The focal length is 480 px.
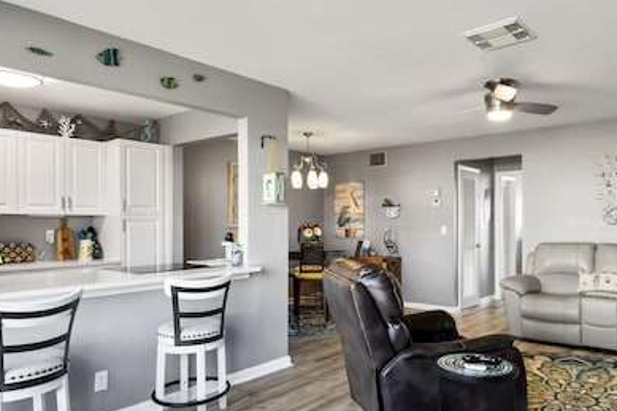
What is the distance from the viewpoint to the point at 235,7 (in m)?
2.81

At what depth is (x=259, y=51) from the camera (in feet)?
11.4

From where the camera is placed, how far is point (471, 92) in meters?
4.31

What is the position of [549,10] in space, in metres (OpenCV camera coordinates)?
(1.38, -1.12, 2.64)

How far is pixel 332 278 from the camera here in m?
2.90

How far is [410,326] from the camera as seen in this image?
10.6 feet

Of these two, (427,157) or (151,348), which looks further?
(427,157)

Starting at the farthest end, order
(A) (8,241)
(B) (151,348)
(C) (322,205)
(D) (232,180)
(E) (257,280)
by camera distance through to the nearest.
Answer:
(C) (322,205)
(D) (232,180)
(A) (8,241)
(E) (257,280)
(B) (151,348)

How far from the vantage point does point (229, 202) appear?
655 cm

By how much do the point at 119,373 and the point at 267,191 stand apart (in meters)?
1.77

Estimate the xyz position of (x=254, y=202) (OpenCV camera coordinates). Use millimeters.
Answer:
(-442, -23, 4160)

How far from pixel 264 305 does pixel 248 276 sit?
0.32 meters

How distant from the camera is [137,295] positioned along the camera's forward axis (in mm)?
3414

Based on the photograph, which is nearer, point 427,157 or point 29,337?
point 29,337

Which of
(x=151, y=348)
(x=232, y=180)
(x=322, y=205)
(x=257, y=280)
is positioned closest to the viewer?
(x=151, y=348)

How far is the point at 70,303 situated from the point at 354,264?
5.04ft

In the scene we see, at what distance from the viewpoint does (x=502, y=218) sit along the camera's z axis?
25.5 ft

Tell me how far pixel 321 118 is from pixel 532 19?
117 inches

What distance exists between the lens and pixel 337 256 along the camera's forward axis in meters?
7.93

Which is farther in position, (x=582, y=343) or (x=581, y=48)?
(x=582, y=343)

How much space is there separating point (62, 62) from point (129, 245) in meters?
2.56

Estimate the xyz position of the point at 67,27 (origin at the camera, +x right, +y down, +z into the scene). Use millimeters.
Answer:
(-1446, -1076, 3140)

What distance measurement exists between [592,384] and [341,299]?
240 centimetres
